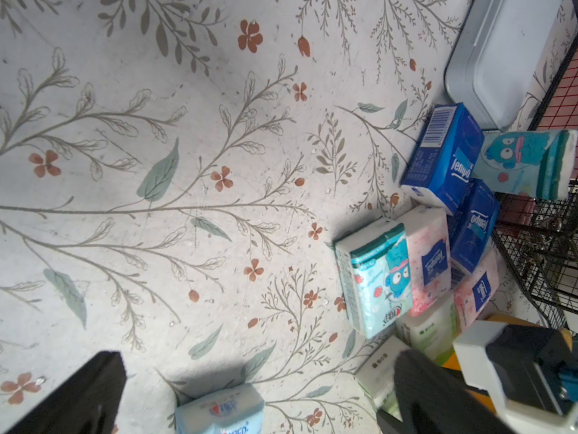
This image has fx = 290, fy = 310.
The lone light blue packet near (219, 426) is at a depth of 169 millimetres.
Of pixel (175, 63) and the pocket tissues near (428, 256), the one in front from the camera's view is pixel (175, 63).
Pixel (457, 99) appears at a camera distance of 276 millimetres.
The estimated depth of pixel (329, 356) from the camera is 254 millimetres.
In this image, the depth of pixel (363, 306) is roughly 229 millimetres.
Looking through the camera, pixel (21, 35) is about 105 millimetres away.
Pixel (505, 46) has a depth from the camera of 264 millimetres.
